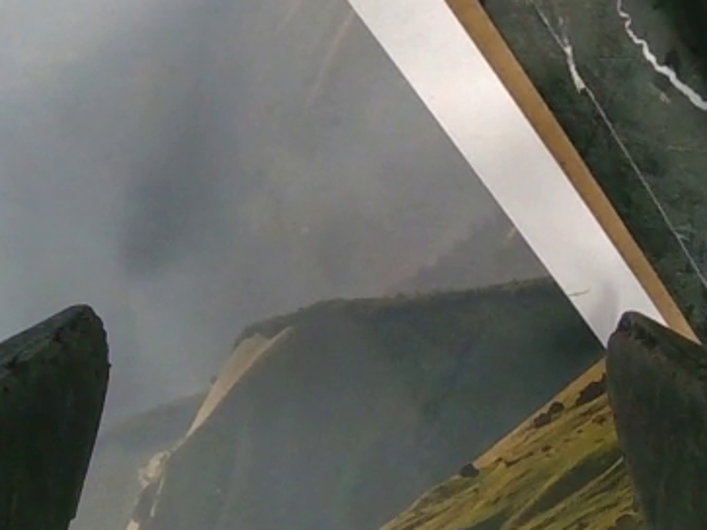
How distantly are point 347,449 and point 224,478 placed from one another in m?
0.029

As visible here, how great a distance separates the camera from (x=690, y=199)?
143 millimetres

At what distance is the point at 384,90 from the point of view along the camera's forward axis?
5.20 inches

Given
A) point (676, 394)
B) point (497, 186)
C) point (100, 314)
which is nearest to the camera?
point (676, 394)

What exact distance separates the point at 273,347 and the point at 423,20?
2.76 inches

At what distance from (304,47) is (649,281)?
2.86 inches

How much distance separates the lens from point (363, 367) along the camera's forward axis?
6.47 inches

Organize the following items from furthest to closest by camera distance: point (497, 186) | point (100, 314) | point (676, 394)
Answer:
1. point (100, 314)
2. point (497, 186)
3. point (676, 394)

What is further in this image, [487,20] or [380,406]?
[380,406]

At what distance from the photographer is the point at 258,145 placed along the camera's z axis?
0.458 ft

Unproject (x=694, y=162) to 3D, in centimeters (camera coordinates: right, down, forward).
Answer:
(5.7, -1.7, 13.9)

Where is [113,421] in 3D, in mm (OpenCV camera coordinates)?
(-50, 33, 180)

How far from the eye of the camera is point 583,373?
0.524 feet

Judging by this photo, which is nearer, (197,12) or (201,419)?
(197,12)

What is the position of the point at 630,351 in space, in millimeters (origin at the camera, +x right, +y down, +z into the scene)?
(45, 14, 138)

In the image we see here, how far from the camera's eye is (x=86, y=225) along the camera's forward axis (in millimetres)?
152

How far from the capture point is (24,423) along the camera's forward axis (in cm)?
11.6

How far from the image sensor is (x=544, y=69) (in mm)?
133

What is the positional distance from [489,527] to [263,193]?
93 mm

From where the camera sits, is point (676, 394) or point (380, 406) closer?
point (676, 394)

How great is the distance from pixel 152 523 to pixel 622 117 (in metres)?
0.137

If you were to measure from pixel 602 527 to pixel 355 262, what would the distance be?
8.5cm

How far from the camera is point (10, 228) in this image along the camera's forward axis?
0.504 ft
